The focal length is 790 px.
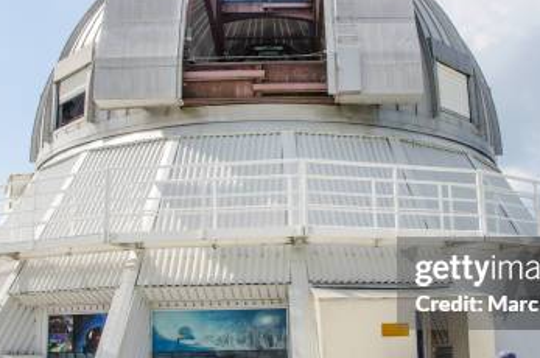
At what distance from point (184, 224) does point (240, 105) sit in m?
3.32

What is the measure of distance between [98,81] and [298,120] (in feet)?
13.3

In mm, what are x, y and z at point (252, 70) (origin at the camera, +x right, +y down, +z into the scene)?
(-350, -2239, 16474)

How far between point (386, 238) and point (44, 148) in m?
10.4

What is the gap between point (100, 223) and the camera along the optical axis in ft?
49.0

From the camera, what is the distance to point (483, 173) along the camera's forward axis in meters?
13.0

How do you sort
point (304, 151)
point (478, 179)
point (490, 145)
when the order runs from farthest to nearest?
point (490, 145)
point (304, 151)
point (478, 179)

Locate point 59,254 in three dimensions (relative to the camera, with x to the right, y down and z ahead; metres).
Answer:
(-3.85, 1.38, 14.81)

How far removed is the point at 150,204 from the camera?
14.6 meters

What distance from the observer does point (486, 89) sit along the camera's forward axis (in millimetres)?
21265

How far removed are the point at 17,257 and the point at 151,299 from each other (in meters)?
3.18

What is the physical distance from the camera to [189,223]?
14488mm

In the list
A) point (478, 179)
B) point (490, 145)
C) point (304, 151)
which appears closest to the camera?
point (478, 179)

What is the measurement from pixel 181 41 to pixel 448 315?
7.52 meters

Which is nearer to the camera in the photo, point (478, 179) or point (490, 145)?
point (478, 179)

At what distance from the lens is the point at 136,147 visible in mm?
16745

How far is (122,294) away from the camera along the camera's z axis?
1343 centimetres

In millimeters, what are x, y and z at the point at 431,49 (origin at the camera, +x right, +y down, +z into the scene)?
(3764, -3024, 18307)

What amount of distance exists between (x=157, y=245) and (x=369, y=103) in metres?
5.55

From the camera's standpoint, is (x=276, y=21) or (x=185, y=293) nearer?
(x=185, y=293)

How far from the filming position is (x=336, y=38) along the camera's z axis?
1588cm

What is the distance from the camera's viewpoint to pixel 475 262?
14196mm

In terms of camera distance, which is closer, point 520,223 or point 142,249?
point 142,249
